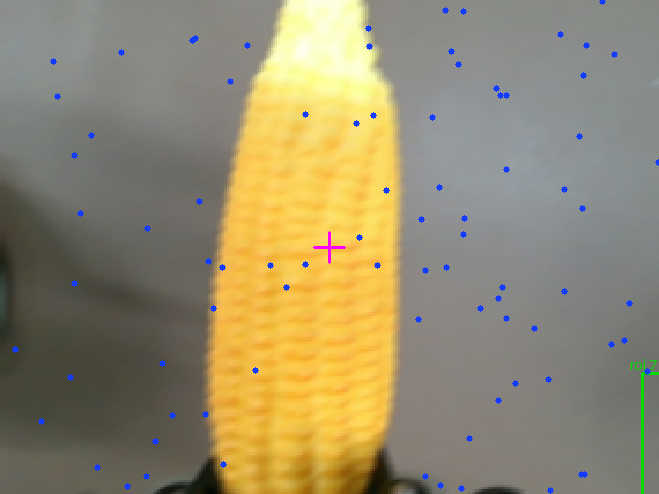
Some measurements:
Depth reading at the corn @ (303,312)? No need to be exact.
approximately 11 cm
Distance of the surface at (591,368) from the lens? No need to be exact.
approximately 43 cm
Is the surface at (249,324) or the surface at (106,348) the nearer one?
the surface at (249,324)
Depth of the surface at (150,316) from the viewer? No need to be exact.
approximately 45 cm
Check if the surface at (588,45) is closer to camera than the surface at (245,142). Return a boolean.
false
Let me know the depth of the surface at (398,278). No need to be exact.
approximately 43 cm
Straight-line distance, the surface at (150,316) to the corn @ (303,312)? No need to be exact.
approximately 37 cm
